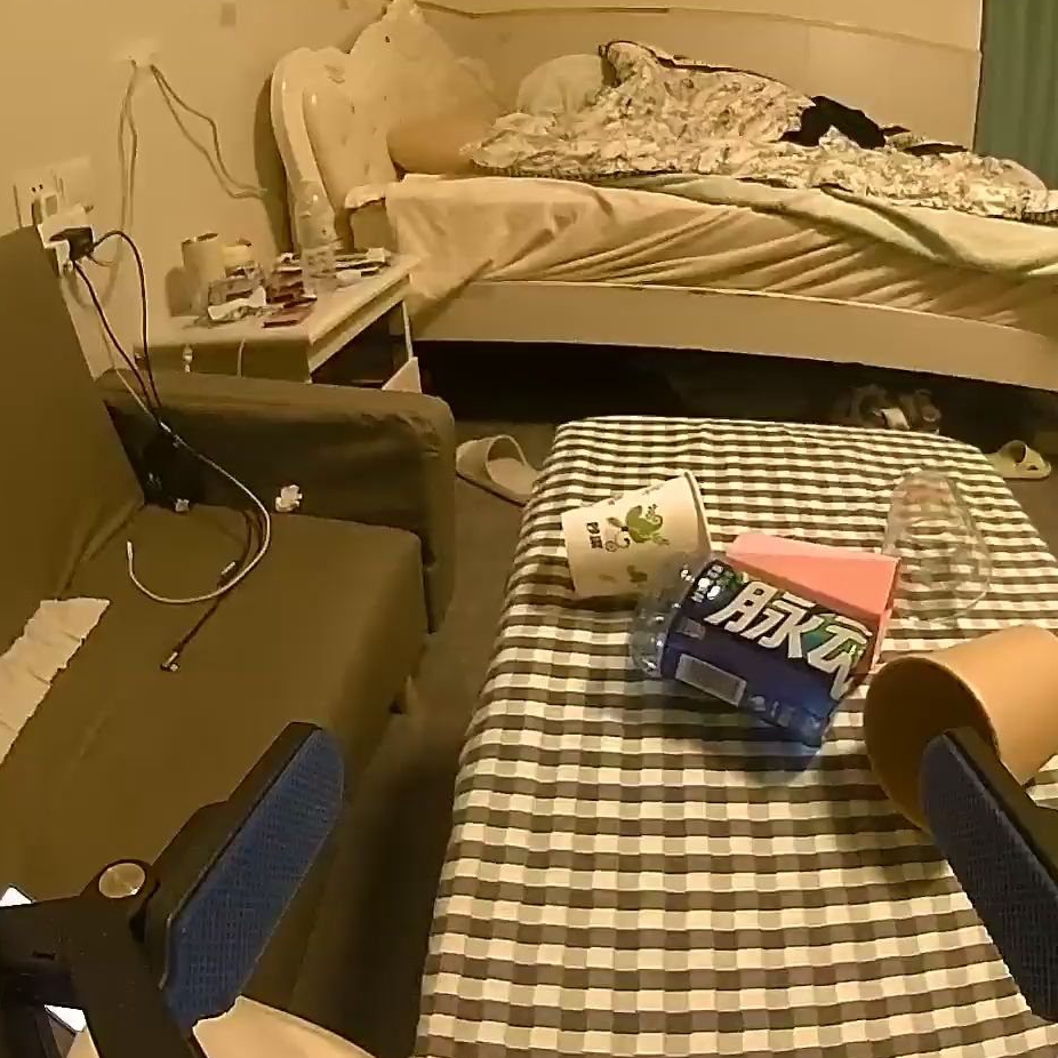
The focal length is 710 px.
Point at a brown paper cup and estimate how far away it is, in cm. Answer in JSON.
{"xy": [1014, 684], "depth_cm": 27.0}
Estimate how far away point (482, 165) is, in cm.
146.3
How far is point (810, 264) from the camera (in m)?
1.376
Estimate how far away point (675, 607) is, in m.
0.336
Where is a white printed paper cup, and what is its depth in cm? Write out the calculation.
Pixel: (627, 539)
Opposite edges: (569, 565), (705, 520)
Size in the image = sqrt((705 - 569)**2 + (565 - 520)**2) = 143 px
Physical size ~ 8.1 cm
Depth = focal length * physical size / size in the image = 710 * 8.1 / 143 = 40.2 cm
